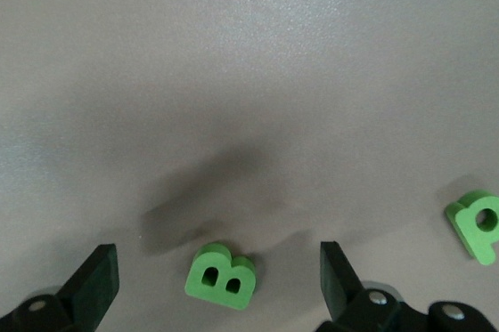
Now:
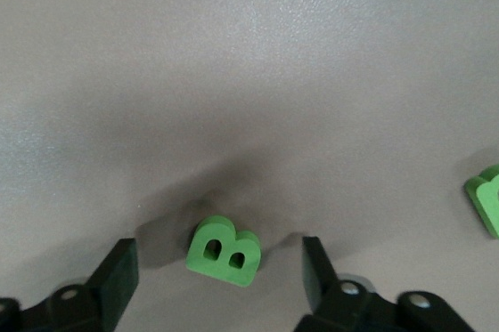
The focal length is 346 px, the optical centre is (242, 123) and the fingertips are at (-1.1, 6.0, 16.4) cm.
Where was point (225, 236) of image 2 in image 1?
[221, 264]
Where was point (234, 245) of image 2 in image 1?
[230, 271]
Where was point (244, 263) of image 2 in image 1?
[240, 288]
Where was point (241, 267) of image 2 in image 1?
[237, 292]
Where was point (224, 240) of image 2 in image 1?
[220, 268]
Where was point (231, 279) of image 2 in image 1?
[228, 302]
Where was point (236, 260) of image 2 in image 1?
[232, 285]
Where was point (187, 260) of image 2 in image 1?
[186, 284]
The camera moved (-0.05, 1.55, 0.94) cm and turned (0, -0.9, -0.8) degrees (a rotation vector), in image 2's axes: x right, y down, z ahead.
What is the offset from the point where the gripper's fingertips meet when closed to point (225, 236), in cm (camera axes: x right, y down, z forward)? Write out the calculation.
Match in image 1: (221, 264)
Lens distortion: small
With the camera's turn undone = (221, 264) rotated by (0, 0.9, 0.8) degrees = (224, 264)
Shift in y = 264 - 236 = 28 px
Pixels from centre = 264 - 123 = 141 px
Depth = (focal length × move down - pixels from centre × move ahead) / shift = (346 × 1.55 - 141 × 0.94) / 28 = (536.3 - 132.54) / 28 = 403.76 / 28 = 14.4 cm
Right of the camera = (x - centre x) × depth / focal length = (225 - 242) × 14.4 / 346 = -0.7 cm
Down from the camera = (y - centre y) × depth / focal length = (236 - 123) × 14.4 / 346 = 4.7 cm
From the fingertips = (right, down, depth) - fingertips = (-0.7, 4.7, 14.4) - (-1.1, 6.0, 16.4) = (0.4, -1.3, -2.0) cm
If I closed now, would that point be between the fingertips? maybe
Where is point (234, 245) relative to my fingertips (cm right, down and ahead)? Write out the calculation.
Match in image 1: (230, 271)
Lens distortion: small
With the camera's turn undone = (230, 271) rotated by (0, 0.9, 0.8) degrees = (233, 271)
Shift in y = 271 - 245 = 26 px
Pixels from centre = 271 - 123 = 148 px
Depth = (focal length × move down - pixels from centre × move ahead) / shift = (346 × 1.55 - 148 × 0.94) / 26 = (536.3 - 139.12) / 26 = 397.18 / 26 = 15.3 cm
Right of the camera = (x - centre x) × depth / focal length = (234 - 242) × 15.3 / 346 = -0.4 cm
Down from the camera = (y - centre y) × depth / focal length = (245 - 123) × 15.3 / 346 = 5.4 cm
From the fingertips = (right, down, depth) - fingertips = (-0.4, 5.4, 15.3) - (-1.1, 6.0, 16.4) = (0.7, -0.6, -1.1) cm
If I closed now, would that point be between the fingertips? yes
